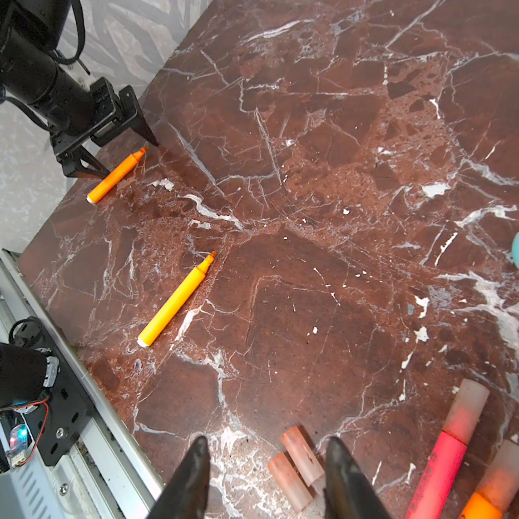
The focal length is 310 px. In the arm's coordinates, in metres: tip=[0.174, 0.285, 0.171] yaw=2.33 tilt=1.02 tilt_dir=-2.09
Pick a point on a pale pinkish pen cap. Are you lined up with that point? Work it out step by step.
Pale pinkish pen cap: pixel (469, 402)
Where the gripper would land if lowered straight down: (353, 448)
Offset right in the picture ≈ 0.079 m
Offset up in the picture ≈ 0.025 m
Picture right, in the arm's axes = (cos(yaw), sin(yaw)) = (cos(2.33), sin(2.33)) = (-0.688, 0.725)
Picture up, in the arm's axes = (-sin(yaw), cos(yaw)) = (-0.725, -0.688)
Move = offset right × picture right + offset up × picture up = 0.079 × (-0.688, 0.725) + 0.025 × (-0.725, -0.688) = (-0.072, 0.040) m
New position = tip + move = (0.174, 0.285) + (-0.072, 0.040) = (0.102, 0.325) m
Length of the move = √((-0.072)² + 0.040²) = 0.082 m
Lined up (within 0.02 m)? 0.082 ≥ 0.02, so no
